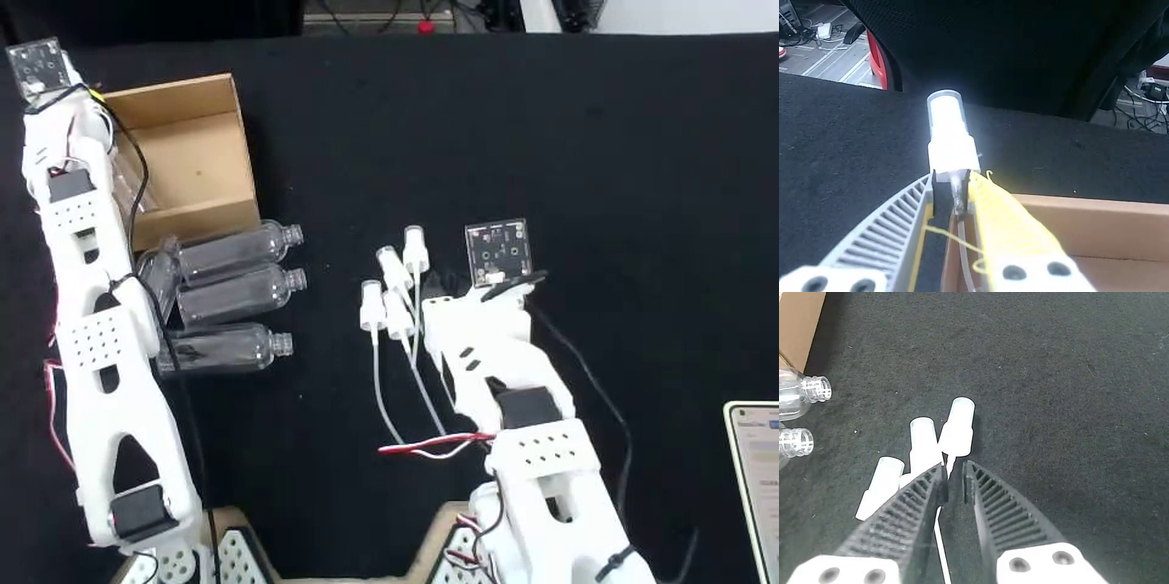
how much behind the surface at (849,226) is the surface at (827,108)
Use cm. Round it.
Just about 8 cm.
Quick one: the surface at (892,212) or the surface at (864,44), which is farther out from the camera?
The farther one is the surface at (864,44).
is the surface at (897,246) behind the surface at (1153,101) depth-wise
no
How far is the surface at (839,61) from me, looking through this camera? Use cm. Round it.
Depth: 144 cm.
